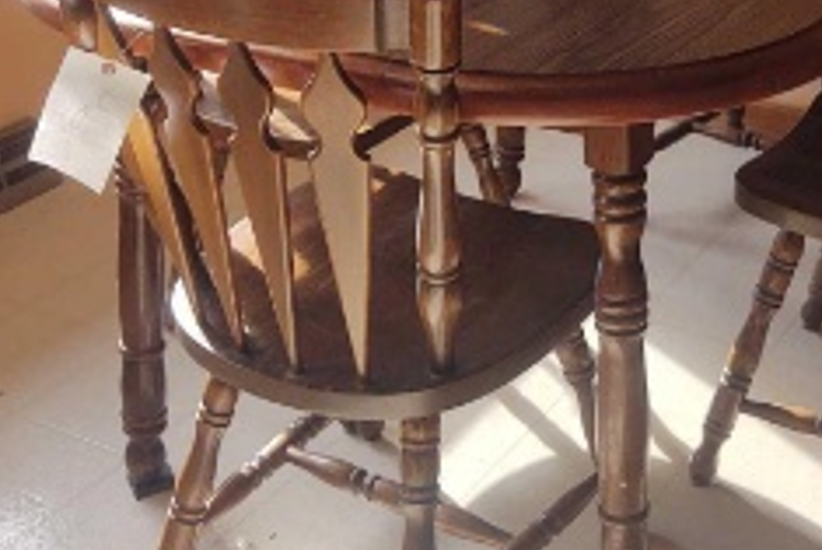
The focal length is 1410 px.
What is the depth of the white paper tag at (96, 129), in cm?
133.8
